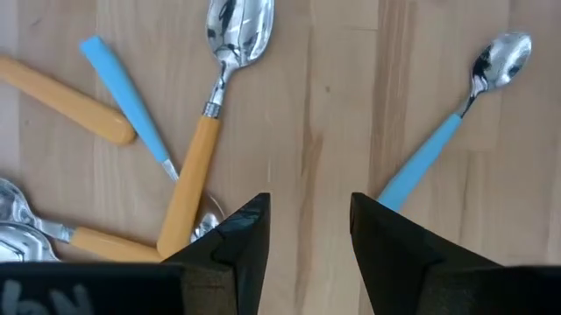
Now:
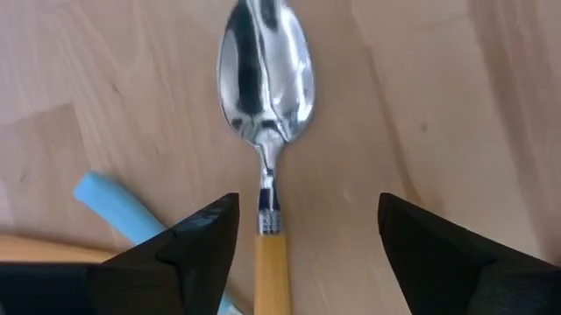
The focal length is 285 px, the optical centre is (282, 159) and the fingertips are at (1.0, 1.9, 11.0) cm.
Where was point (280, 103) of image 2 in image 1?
[244, 32]
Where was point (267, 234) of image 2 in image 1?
[208, 115]
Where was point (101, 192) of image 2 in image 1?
[100, 53]
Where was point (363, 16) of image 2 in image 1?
[315, 7]
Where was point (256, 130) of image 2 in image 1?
[222, 45]
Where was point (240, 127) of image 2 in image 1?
[213, 37]
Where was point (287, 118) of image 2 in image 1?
[245, 48]
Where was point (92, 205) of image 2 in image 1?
[92, 60]
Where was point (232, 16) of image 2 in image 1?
out of view
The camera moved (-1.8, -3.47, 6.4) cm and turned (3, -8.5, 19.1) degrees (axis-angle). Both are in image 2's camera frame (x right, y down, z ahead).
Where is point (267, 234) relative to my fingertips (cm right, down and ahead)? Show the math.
Match in image 1: (208, 115)
Lens distortion: small
With the camera's turn undone = (208, 115) rotated by (-3, 8.5, -19.1) degrees = (244, 150)
Disparity in y = 150 − 234 = -84 px
Pixels from centre = 150 − 159 = -9 px
Depth = (focal length × move down − pixels from centre × move ahead) / disparity = (285 × (-3.47) − (-9) × 6.4) / (-84) = (-988.95 − (-57.6)) / (-84) = -931.35 / (-84) = 11.1 cm
Right of the camera = (x − centre x) × depth / focal length = (267 − 282) × 11.1 / 285 = -0.6 cm
Down from the camera = (y − centre y) × depth / focal length = (234 − 159) × 11.1 / 285 = 2.9 cm
From the fingertips = (right, down, depth) − fingertips = (-0.6, 2.9, 11.1) − (1.0, 1.9, 11.0) = (-1.6, 1.0, 0.1) cm
If I closed now, would that point be between the fingertips? yes
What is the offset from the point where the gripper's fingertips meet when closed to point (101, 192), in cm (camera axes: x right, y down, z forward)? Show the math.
Match in image 1: (100, 53)
Lens distortion: small
With the camera's turn undone = (100, 53) rotated by (-3, 8.5, -19.1) degrees = (137, 130)
Disparity in y = 130 − 192 = -62 px
Pixels from centre = 130 − 159 = -29 px
Depth = (focal length × move down − pixels from centre × move ahead) / disparity = (285 × (-3.47) − (-29) × 6.4) / (-62) = (-988.95 − (-185.6)) / (-62) = -803.35 / (-62) = 13.0 cm
Right of the camera = (x − centre x) × depth / focal length = (101 − 282) × 13.0 / 285 = -8.3 cm
Down from the camera = (y − centre y) × depth / focal length = (192 − 159) × 13.0 / 285 = 1.5 cm
From the fingertips = (right, down, depth) − fingertips = (-8.3, 1.5, 13.0) − (1.0, 1.9, 11.0) = (-9.3, -0.4, 2.0) cm
If I closed now, would that point be between the fingertips? no
